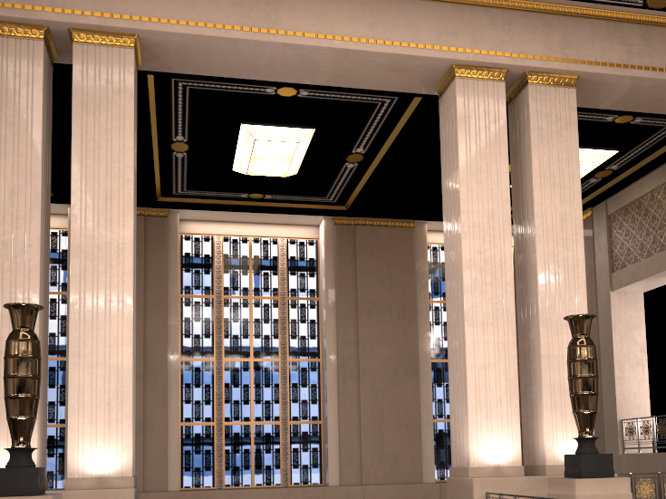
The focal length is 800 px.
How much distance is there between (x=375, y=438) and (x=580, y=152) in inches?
269

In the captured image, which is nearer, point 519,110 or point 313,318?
point 519,110

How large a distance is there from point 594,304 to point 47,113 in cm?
1122

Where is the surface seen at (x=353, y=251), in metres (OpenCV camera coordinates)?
(0.45, 0.05, 17.20)

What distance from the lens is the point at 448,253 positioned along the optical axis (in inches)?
426

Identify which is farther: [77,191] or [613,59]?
[613,59]

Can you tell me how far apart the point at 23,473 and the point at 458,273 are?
5769mm

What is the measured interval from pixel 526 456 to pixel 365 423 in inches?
244

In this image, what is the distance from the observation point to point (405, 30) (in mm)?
10769

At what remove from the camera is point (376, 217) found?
17.4 metres

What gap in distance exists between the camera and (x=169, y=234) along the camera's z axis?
16579 millimetres

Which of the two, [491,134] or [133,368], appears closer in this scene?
[133,368]

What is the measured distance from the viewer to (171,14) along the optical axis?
10197 millimetres

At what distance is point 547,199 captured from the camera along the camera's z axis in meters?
10.8

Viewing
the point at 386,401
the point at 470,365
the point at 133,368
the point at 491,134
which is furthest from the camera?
the point at 386,401

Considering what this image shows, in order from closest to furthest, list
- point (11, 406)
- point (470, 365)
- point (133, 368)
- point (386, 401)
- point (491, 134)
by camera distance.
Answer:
1. point (11, 406)
2. point (133, 368)
3. point (470, 365)
4. point (491, 134)
5. point (386, 401)

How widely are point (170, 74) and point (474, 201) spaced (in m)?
4.35

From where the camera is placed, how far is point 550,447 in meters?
9.88

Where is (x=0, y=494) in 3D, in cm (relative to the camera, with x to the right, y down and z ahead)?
(-307, 225, 722)

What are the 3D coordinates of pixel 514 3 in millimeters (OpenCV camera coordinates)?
(2410, -3218, 11157)

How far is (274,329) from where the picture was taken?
17057 mm

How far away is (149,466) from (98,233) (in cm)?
727

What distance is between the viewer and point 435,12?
10.9 m
